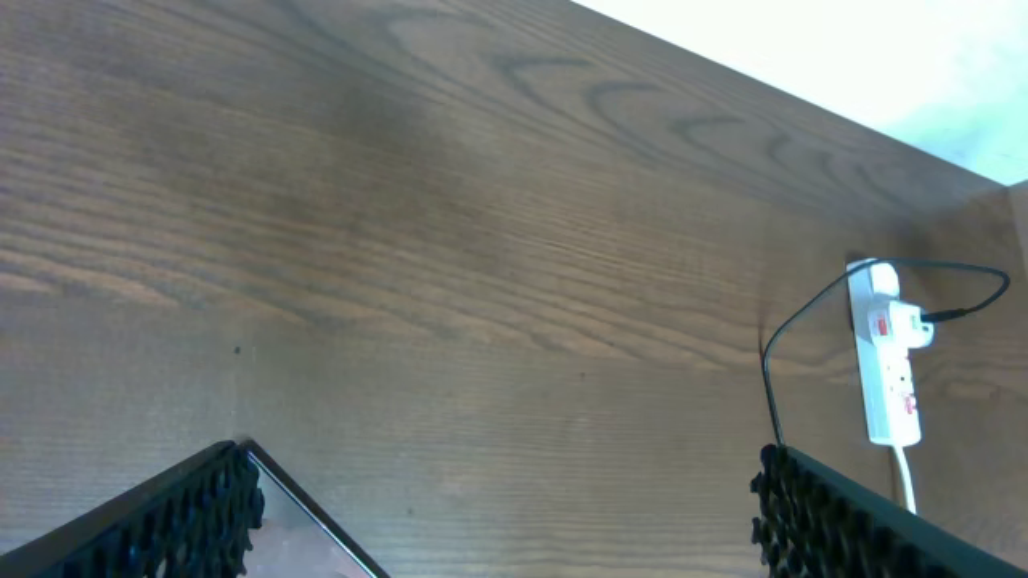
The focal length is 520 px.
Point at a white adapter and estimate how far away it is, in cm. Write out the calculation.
Pixel: (890, 329)
Opposite edges: (885, 264), (909, 444)
Size in pixels = sqrt((909 - 885)^2 + (444 - 264)^2) = 182 px
Real size: about 20.3 cm
Distance = focal length * real size / size in pixels = 520 * 20.3 / 182 = 58.0 cm
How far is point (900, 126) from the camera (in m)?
0.731
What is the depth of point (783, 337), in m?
0.552
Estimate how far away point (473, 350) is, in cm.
39.6
